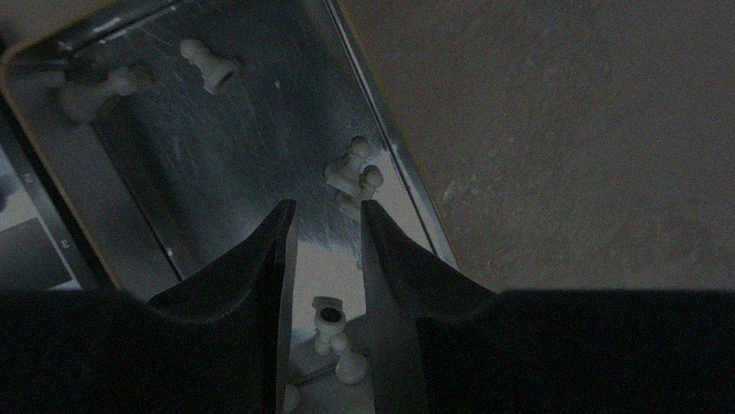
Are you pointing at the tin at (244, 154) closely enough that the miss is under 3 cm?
no
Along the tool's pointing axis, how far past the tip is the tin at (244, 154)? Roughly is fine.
5 cm
